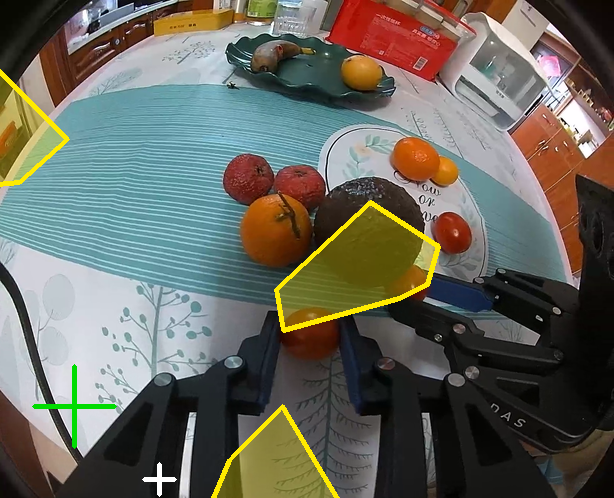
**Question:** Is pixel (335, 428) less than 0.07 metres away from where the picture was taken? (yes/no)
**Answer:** no

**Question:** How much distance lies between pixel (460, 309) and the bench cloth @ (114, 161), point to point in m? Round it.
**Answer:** about 0.32 metres

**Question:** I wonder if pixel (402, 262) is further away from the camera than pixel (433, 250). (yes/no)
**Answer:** no

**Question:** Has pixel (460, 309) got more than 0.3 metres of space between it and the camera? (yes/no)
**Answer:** no

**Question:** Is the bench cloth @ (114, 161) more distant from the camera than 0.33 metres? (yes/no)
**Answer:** no

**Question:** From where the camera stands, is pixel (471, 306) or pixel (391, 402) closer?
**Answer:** pixel (391, 402)

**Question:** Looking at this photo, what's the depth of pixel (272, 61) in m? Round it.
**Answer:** about 0.19 metres

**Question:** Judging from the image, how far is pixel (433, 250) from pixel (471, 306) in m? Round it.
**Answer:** about 0.07 metres

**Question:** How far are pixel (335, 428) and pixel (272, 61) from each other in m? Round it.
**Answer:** about 0.33 metres

